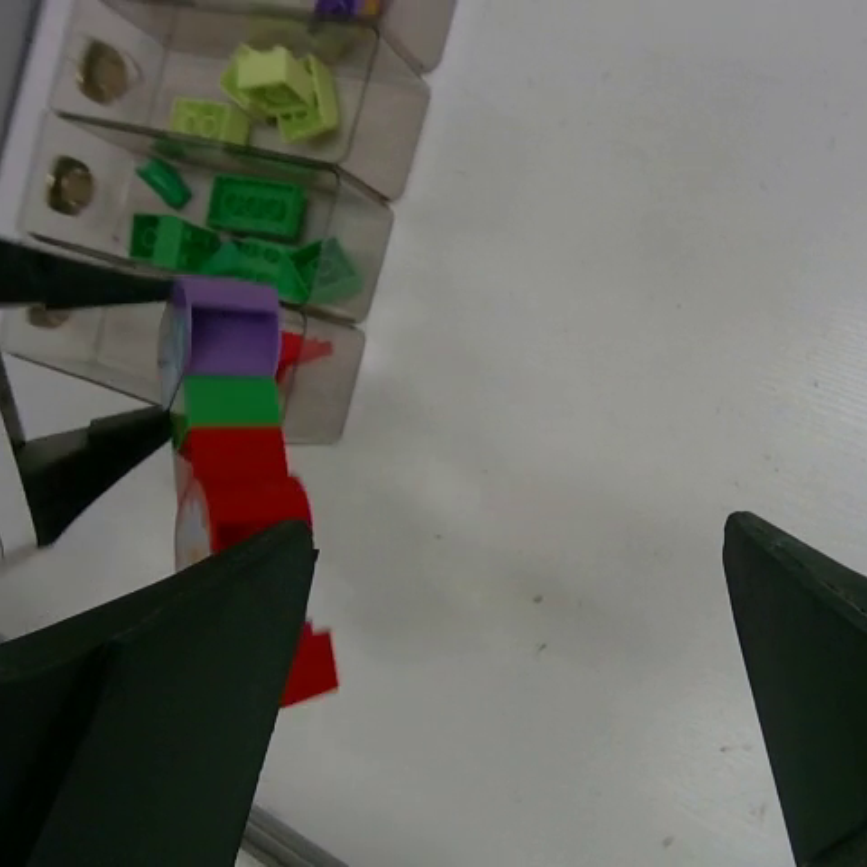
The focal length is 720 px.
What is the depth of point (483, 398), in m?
0.415
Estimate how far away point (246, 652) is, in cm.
11.6
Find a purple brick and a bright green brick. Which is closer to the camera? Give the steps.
Purple brick: at (232, 316), depth ≈ 26.7 cm
Bright green brick: at (203, 118), depth ≈ 45.8 cm
Compare the depths: 26.7 < 45.8
Closer to the camera: purple brick
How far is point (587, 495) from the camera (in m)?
0.393
